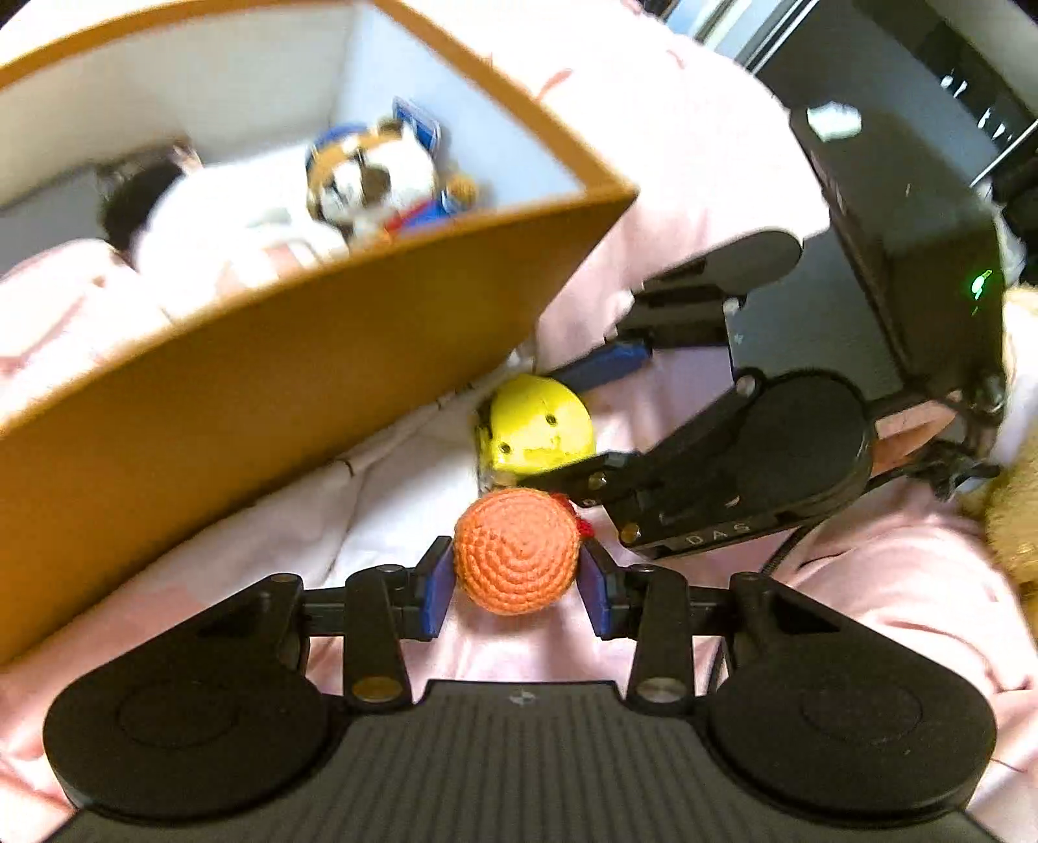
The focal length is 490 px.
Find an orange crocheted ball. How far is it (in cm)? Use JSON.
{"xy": [517, 543], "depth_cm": 13.2}
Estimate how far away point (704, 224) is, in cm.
21.9
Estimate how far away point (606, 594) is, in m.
0.10
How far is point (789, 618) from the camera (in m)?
0.08
